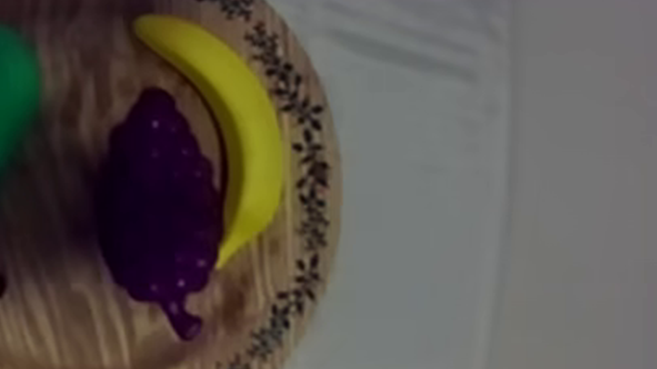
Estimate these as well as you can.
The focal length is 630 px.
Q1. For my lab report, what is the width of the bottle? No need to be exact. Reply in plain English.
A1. I can't find the bottle in this picture.

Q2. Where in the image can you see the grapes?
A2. (159, 206)

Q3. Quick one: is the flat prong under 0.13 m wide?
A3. This image doesn't seem to have a flat prong in it.

